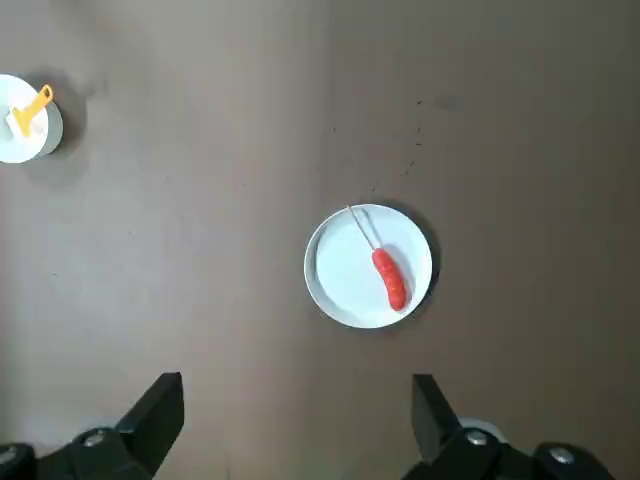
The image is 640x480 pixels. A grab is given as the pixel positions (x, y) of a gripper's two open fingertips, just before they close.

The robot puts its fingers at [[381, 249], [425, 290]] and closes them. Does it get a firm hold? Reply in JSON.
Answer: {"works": false, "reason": "finger_hits_object"}

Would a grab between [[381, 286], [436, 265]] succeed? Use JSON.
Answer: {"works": true}

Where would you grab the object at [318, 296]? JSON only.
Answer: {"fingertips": [[370, 266], [432, 257]]}

